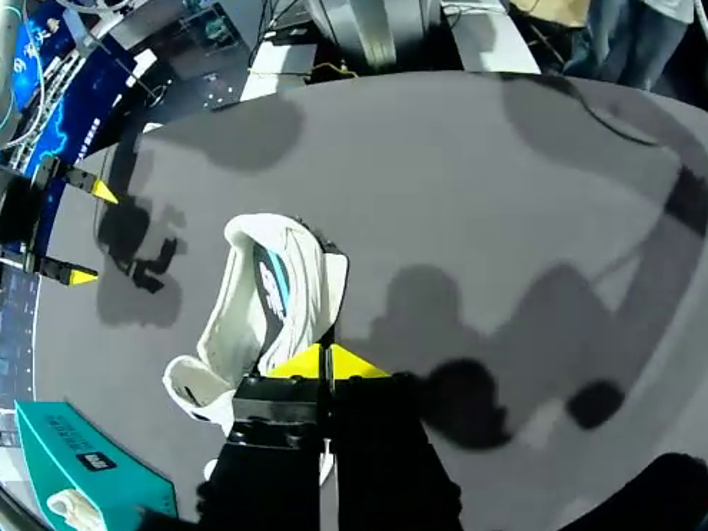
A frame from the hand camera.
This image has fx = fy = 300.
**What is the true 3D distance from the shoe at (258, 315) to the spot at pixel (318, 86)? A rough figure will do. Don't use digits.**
three hundred thirty-two millimetres

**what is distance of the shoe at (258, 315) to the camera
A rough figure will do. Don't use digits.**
two hundred seventy-six millimetres

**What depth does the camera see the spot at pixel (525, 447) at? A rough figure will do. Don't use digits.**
two hundred twenty-nine millimetres

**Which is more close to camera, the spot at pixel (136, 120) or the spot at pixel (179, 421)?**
the spot at pixel (179, 421)

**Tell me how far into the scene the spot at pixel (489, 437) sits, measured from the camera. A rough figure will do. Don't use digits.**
two hundred forty-two millimetres

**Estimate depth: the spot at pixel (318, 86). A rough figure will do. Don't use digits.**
three hundred eighty-seven millimetres

